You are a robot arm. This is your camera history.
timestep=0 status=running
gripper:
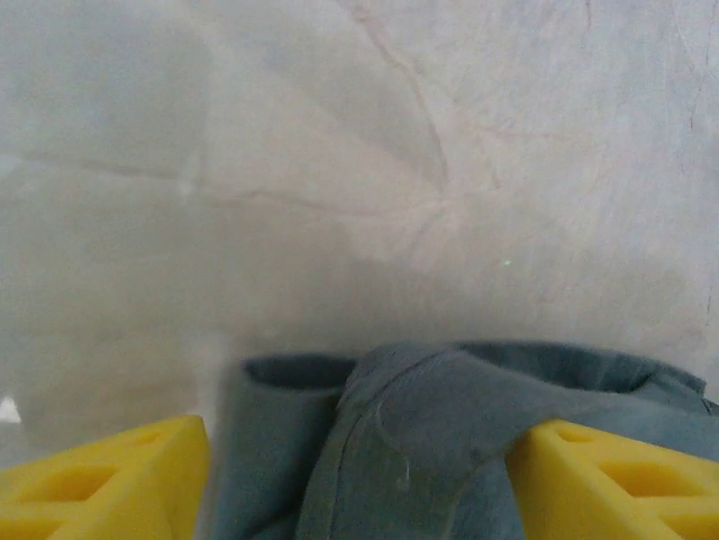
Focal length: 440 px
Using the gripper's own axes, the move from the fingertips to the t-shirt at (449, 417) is eighteen millimetres right, nine millimetres up and three millimetres back.
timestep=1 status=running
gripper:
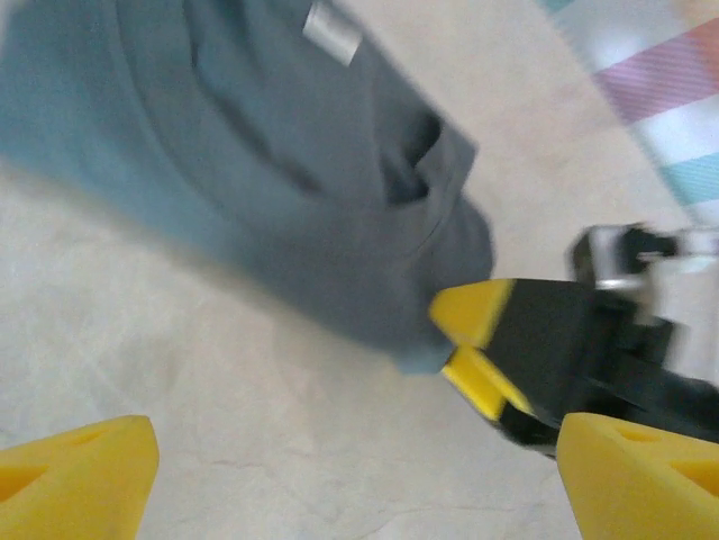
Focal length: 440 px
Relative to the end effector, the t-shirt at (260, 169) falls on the left.
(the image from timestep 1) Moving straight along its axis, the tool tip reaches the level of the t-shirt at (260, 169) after one hundred forty-one millimetres.
